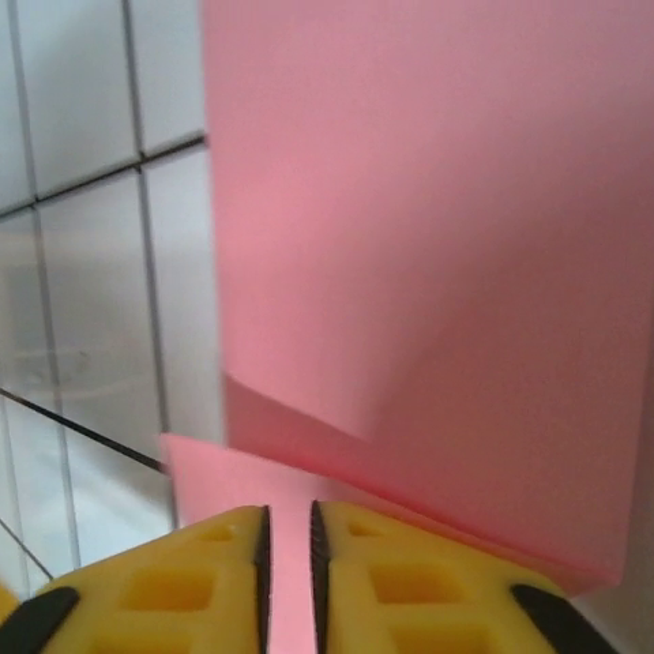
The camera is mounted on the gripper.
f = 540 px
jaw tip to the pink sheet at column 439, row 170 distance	2.6 inches
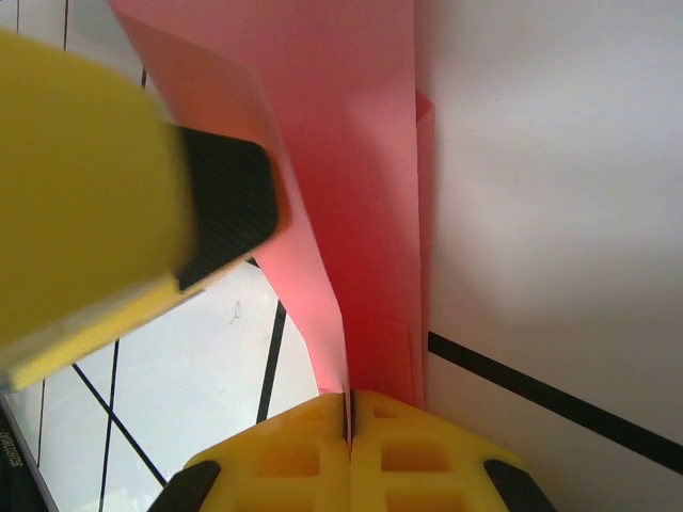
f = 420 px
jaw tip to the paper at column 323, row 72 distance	2.9 inches
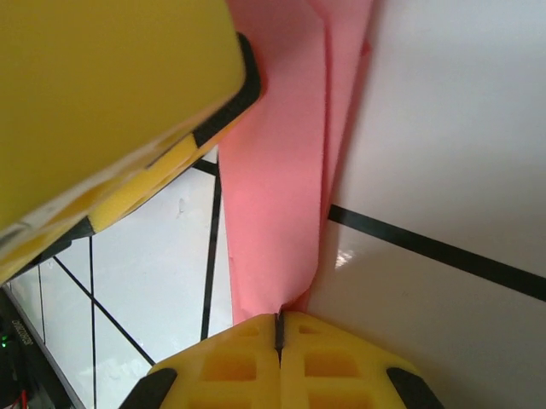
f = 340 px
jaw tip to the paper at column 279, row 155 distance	1.9 inches
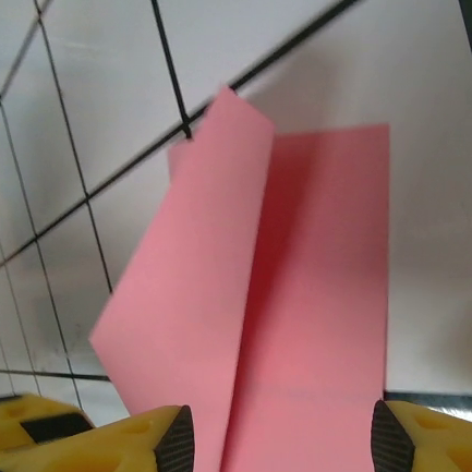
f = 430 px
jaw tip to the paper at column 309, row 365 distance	1.7 inches
